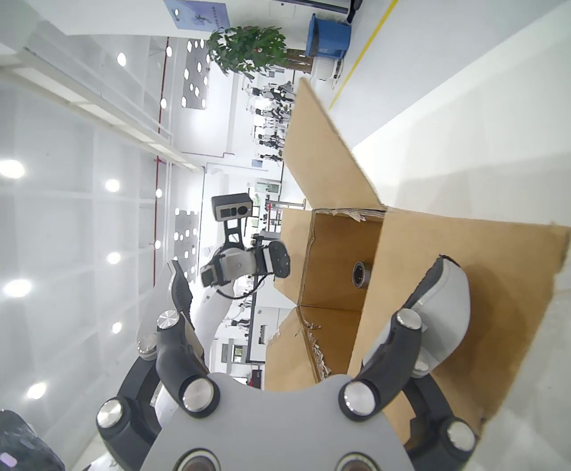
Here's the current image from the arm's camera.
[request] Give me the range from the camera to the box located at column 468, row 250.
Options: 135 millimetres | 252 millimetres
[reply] 135 millimetres
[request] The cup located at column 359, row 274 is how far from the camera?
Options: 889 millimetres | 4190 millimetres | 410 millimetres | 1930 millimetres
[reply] 410 millimetres
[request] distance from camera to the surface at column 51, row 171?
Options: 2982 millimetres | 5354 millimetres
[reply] 2982 millimetres
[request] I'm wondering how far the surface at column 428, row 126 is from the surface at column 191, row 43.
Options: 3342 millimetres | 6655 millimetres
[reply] 6655 millimetres
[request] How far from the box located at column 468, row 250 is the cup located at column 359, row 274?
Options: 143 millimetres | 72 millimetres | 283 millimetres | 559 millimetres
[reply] 283 millimetres
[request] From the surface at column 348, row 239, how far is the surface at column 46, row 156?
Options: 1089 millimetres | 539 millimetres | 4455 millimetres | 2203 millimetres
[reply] 4455 millimetres
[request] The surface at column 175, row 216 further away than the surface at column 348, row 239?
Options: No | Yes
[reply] Yes
